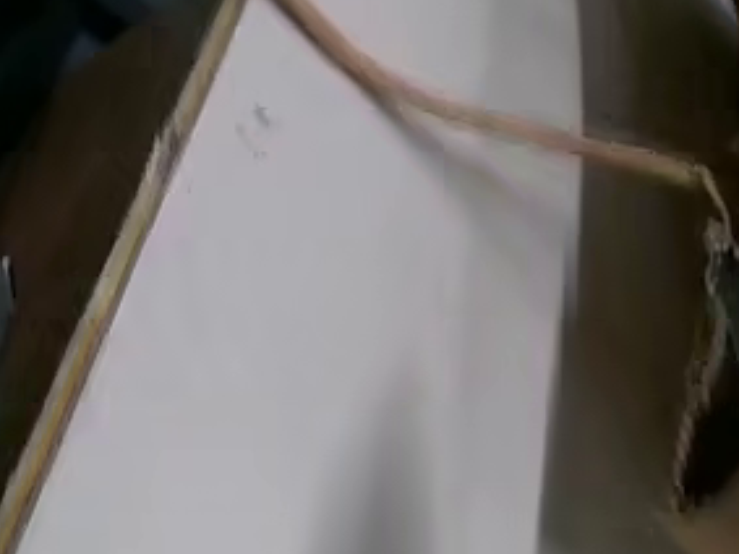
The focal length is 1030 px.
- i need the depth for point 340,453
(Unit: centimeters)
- 14 cm.
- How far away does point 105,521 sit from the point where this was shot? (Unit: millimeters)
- 107 mm.
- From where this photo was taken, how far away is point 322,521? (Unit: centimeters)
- 13 cm.
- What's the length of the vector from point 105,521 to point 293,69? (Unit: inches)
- 3 in.
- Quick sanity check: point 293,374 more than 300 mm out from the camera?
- No.
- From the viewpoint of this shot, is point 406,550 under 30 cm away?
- Yes.
